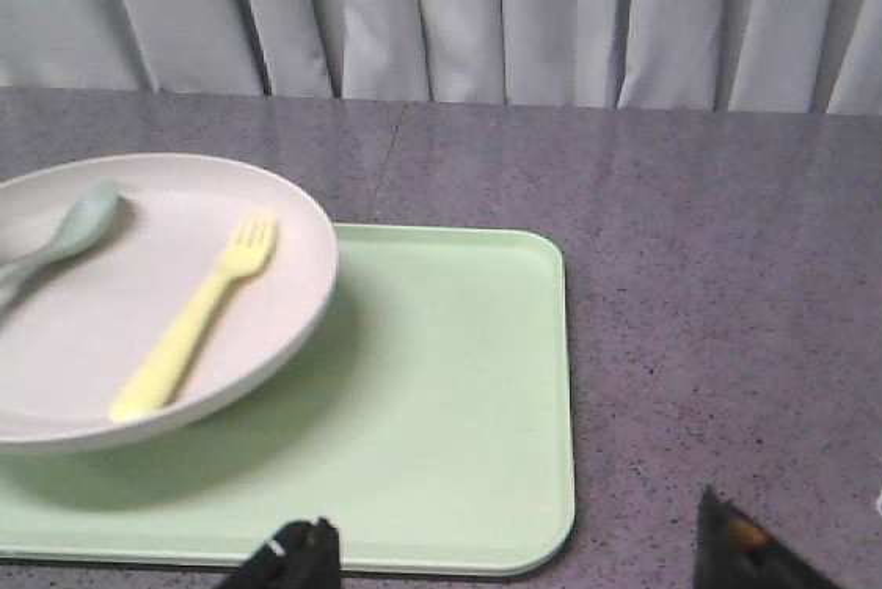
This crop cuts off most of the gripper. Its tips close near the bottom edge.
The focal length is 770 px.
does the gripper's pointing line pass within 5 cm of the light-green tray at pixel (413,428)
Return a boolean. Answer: False
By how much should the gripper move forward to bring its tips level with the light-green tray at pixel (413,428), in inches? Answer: 10.1 in.
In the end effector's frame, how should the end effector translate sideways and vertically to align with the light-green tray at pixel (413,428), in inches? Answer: Left: 1.9 in / down: 3.9 in.
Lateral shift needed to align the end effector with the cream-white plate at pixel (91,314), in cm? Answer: Left: 24.2 cm.
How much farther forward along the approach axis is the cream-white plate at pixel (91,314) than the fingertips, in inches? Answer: 13.2 in.
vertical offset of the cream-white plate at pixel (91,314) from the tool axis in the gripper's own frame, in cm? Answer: Down: 6.4 cm.
